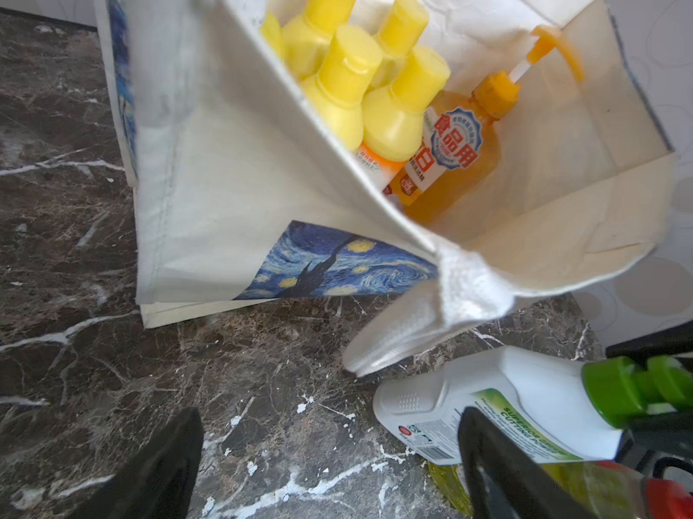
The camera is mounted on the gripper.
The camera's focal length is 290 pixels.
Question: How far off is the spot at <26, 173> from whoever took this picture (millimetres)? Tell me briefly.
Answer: Looks like 260 mm.

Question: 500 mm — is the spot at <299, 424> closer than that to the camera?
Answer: Yes

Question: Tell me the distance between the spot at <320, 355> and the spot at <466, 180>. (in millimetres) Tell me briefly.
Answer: I get 233 mm.

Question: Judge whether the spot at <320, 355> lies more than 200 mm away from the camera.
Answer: Yes

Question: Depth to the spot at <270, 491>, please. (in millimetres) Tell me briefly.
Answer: 253 mm, roughly.

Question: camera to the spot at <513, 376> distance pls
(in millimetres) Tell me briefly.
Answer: About 170 mm from the camera.

